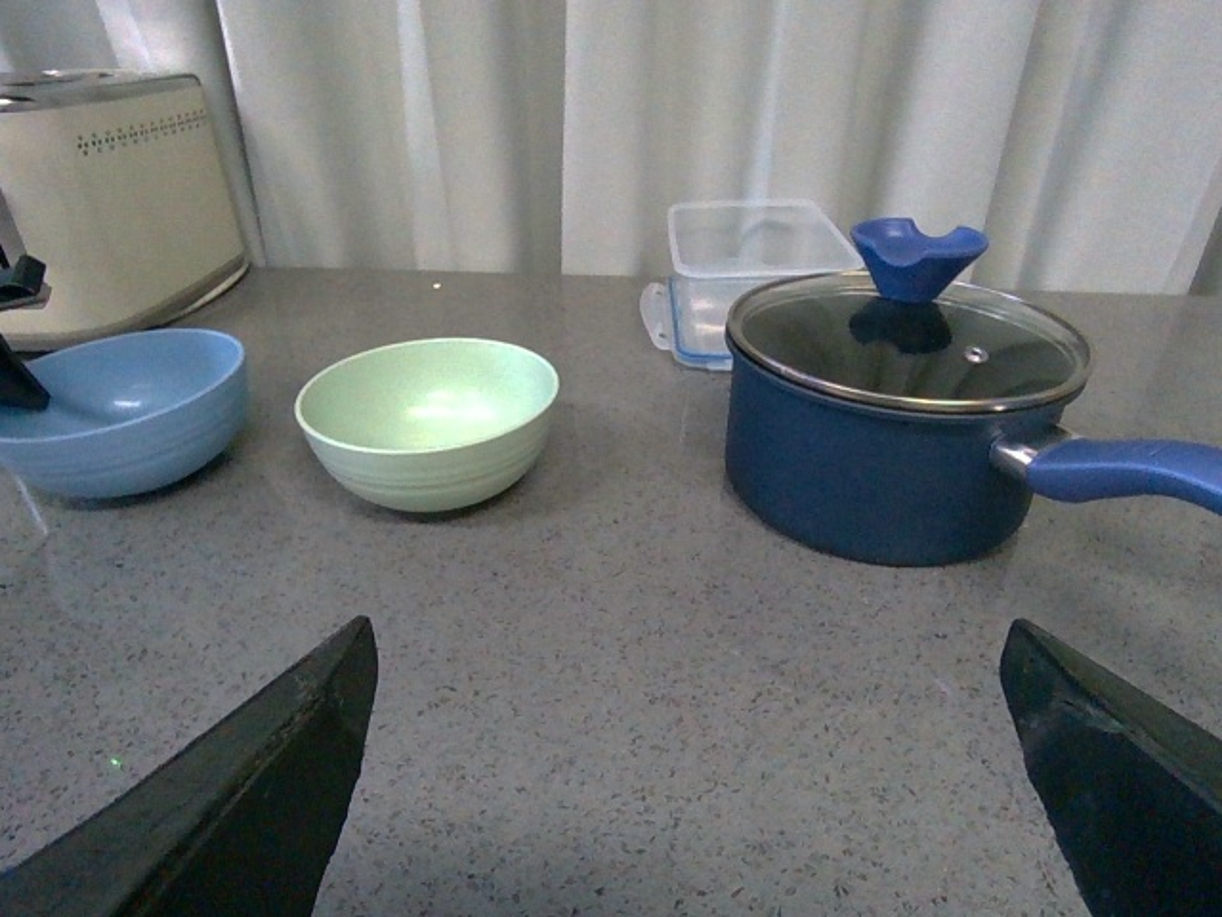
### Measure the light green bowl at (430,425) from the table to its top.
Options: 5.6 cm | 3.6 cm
5.6 cm

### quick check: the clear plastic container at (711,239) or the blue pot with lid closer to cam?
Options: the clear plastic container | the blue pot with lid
the blue pot with lid

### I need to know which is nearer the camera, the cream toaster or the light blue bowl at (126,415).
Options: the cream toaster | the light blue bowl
the light blue bowl

